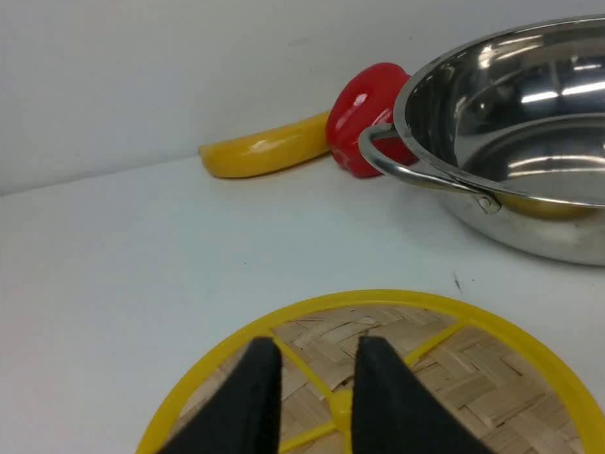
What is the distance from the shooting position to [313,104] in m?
0.561

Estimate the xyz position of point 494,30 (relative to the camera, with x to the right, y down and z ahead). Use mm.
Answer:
(175, -179, 538)

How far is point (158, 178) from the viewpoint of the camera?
56.3 cm

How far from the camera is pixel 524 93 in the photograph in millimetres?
491

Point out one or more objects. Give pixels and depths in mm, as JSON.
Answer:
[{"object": "lid", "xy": [472, 382], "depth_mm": 290}, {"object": "central yellow knob", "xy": [341, 408], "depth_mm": 289}]

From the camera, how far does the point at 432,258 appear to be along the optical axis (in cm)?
40.7

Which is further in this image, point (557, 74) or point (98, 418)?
point (557, 74)

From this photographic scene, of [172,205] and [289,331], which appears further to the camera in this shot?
[172,205]

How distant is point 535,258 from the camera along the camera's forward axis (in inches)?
15.38

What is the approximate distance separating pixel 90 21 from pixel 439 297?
369 millimetres

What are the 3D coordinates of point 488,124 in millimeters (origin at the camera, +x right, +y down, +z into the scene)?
(155, -86, 490)

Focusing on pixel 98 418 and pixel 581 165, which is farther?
pixel 581 165

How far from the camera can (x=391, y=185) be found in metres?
0.493

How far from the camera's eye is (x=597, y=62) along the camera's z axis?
0.474m

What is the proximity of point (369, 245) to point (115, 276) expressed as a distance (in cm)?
19.2

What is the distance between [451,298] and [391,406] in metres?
0.273

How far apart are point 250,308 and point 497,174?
0.727 feet

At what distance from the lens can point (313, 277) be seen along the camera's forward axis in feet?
1.342
